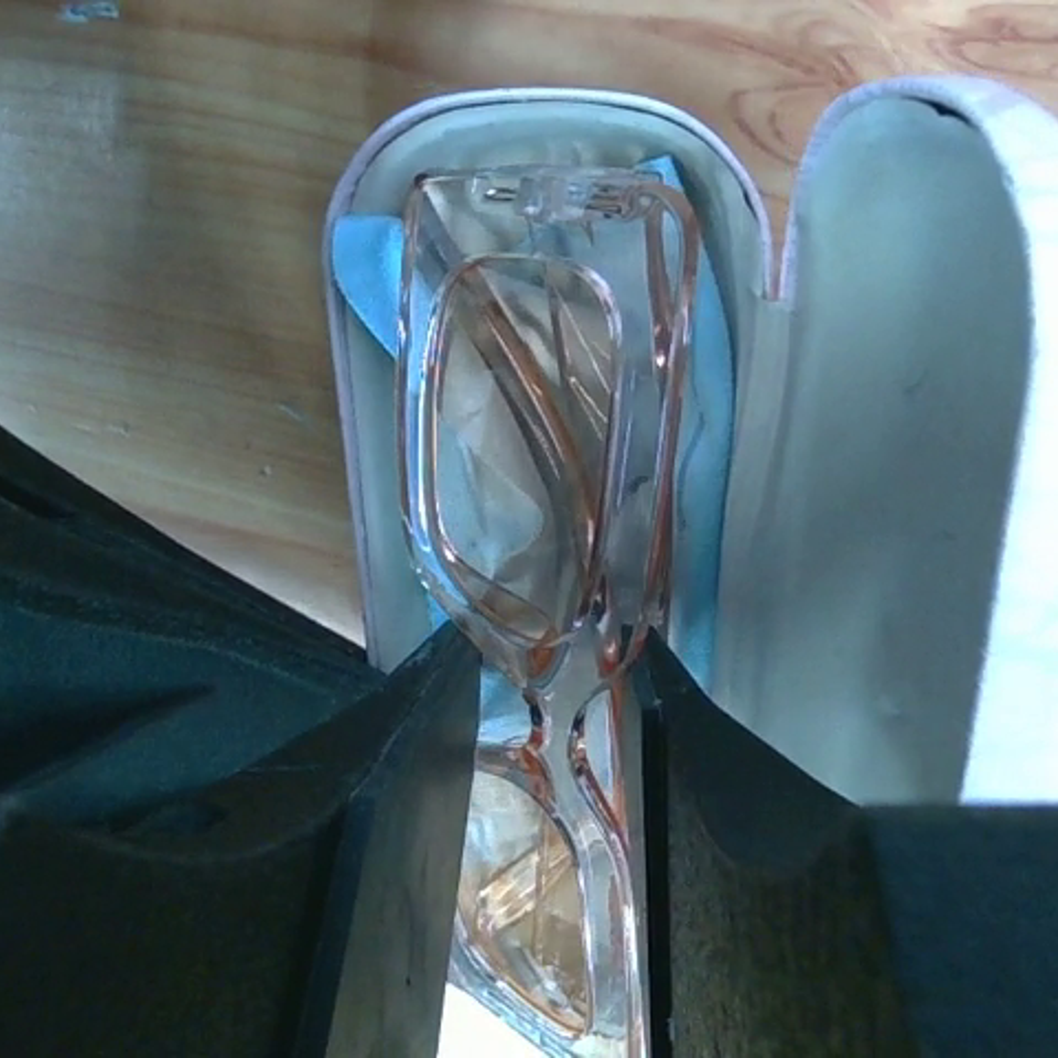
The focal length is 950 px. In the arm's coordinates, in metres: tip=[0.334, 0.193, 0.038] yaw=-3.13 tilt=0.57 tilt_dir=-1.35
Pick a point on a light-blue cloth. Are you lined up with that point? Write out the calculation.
Light-blue cloth: at (364, 247)
Where the gripper would land: (548, 647)
Offset right in the picture ≈ -0.025 m
Offset up in the picture ≈ 0.060 m
Picture right, in the arm's axes = (cos(yaw), sin(yaw)) = (cos(-3.13), sin(-3.13)) = (-1.000, -0.012)
Picture up, in the arm's axes = (-sin(yaw), cos(yaw)) = (0.012, -1.000)
Move = offset right × picture right + offset up × picture up = -0.025 × (-1.000, -0.012) + 0.060 × (0.012, -1.000) = (0.026, -0.060) m
New position = tip + move = (0.334, 0.193) + (0.026, -0.060) = (0.360, 0.133) m
Distance to move = √(0.026² + (-0.060)²) = 0.065 m
Lined up (within 0.02 m)? 0.065 ≥ 0.02, so no
